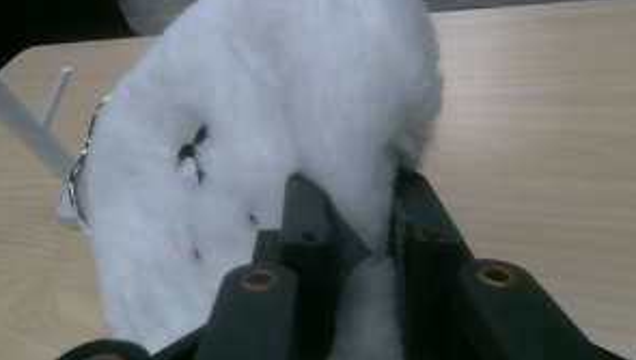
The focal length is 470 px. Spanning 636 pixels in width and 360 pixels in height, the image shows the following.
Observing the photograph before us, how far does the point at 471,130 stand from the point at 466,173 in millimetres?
41

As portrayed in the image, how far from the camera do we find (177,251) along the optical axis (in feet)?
0.454

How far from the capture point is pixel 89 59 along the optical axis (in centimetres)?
59.3

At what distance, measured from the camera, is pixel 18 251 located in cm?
38.5

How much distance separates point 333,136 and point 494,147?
258 millimetres

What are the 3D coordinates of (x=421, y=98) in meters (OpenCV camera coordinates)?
(0.020, -0.016, 0.092)

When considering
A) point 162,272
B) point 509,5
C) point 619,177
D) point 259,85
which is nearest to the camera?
point 259,85

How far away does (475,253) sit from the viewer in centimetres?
27.4

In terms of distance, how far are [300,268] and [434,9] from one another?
1.715 metres

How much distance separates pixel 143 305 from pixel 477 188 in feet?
0.732

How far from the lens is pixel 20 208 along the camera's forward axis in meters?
0.423

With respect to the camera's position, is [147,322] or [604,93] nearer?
[147,322]

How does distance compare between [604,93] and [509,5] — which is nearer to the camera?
[604,93]

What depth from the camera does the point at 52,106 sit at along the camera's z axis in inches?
13.13

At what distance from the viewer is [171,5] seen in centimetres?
227.1

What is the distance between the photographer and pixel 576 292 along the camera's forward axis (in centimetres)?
24.4

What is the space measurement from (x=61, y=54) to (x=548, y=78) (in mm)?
597

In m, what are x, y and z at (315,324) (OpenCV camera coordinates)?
(0.000, 0.024, 0.079)

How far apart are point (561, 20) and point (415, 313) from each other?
39.9 centimetres

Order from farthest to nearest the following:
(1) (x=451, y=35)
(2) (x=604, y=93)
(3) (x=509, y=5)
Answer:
(3) (x=509, y=5) > (1) (x=451, y=35) > (2) (x=604, y=93)

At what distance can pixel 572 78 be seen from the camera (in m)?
0.346

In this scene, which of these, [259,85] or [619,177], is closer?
[259,85]

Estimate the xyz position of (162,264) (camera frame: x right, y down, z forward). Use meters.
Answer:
(-0.048, 0.026, 0.143)
